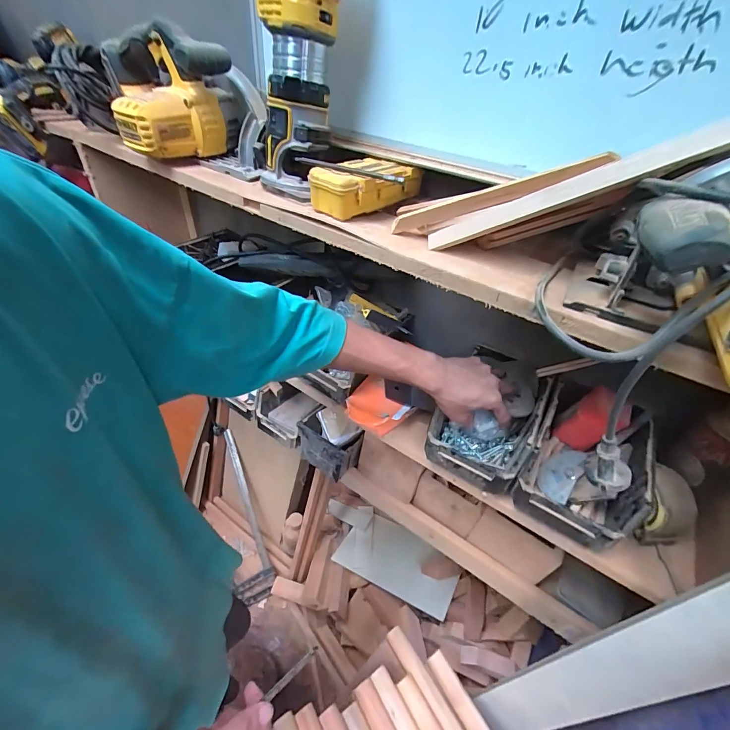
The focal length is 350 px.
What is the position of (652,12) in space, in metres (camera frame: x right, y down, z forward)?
(0.257, -0.315, 0.313)

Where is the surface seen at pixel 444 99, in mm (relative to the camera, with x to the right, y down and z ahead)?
(117, -393, 521)

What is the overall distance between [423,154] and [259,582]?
1316mm

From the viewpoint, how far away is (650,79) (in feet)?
1.11

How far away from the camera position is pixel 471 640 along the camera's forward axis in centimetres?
94.7

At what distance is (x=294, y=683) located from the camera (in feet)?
3.37

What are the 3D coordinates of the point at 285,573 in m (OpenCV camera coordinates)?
(-0.281, 0.735, 1.239)

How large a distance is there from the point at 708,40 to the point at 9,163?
1.763 ft

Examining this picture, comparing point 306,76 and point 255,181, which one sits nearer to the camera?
point 306,76

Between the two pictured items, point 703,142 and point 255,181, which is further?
point 255,181

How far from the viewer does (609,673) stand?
0.46 metres

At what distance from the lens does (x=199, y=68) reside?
1.686 feet

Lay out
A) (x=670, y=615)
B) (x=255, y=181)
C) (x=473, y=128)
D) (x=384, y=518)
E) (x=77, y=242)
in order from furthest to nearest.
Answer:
(x=384, y=518), (x=473, y=128), (x=255, y=181), (x=670, y=615), (x=77, y=242)

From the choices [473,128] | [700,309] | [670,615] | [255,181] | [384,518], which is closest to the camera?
[700,309]

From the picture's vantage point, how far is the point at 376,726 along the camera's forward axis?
0.61 m

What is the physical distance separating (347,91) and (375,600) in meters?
1.30

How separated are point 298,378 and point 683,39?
60.2 centimetres

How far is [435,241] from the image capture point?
39.9 cm

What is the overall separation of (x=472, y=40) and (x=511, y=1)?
0.160 feet

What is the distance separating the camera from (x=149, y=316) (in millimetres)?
274

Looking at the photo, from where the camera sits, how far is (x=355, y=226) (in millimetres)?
428

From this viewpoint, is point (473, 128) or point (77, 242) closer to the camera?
point (77, 242)

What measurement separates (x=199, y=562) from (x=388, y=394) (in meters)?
0.34
